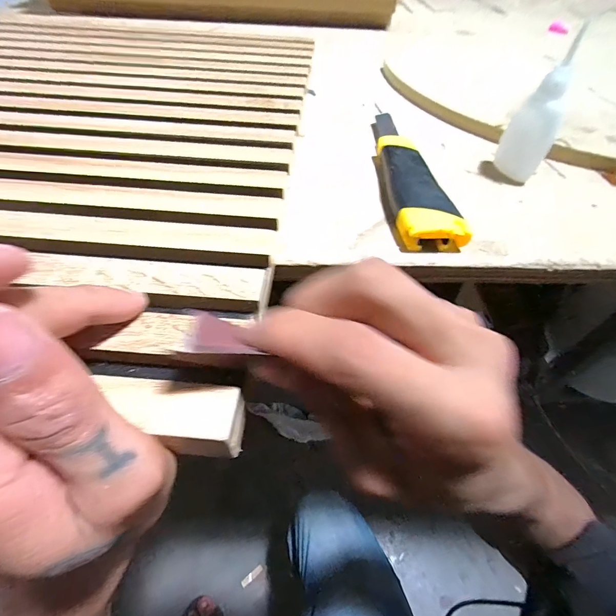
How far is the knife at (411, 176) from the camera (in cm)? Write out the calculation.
Edge pixels: (372, 123), (459, 251)
Actual span across the view ≈ 12.0 cm
Span in pixels = √((459 - 372)² + (251 - 123)²) = 155 px
Focal length ≈ 340 px
Depth = focal length · actual span / span in pixels = 340 · 12.0 / 155 = 26.3 cm
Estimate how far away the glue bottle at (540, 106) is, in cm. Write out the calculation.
Edge pixels: (590, 21), (504, 177)
Actual span across the view ≈ 12.7 cm
Span in pixels = √((590 - 504)² + (177 - 21)²) = 178 px
Depth = focal length · actual span / span in pixels = 340 · 12.7 / 178 = 24.3 cm
